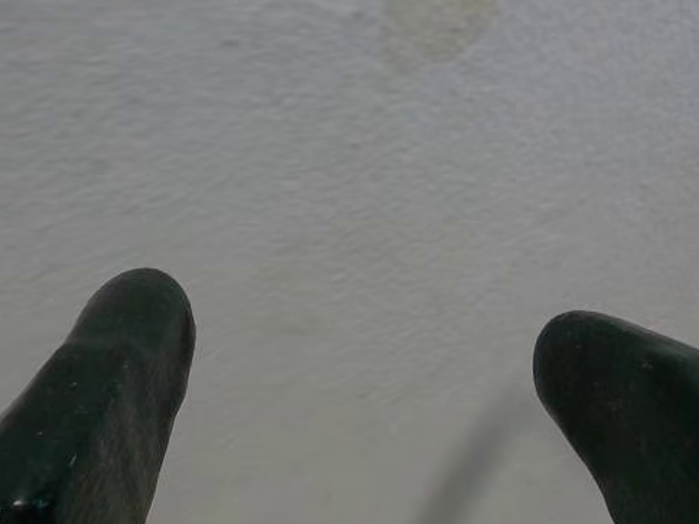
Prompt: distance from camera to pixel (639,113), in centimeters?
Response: Close to 23.2 centimeters.

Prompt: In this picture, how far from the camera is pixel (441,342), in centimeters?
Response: Somewhere near 26.0 centimeters.

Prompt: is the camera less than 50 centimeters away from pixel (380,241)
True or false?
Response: true

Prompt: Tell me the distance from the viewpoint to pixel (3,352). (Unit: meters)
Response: Depth: 0.174 meters.

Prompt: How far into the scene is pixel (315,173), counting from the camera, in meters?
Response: 0.186 meters or so.

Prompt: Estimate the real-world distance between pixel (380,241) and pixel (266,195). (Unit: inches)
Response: It comes to 1.9 inches.

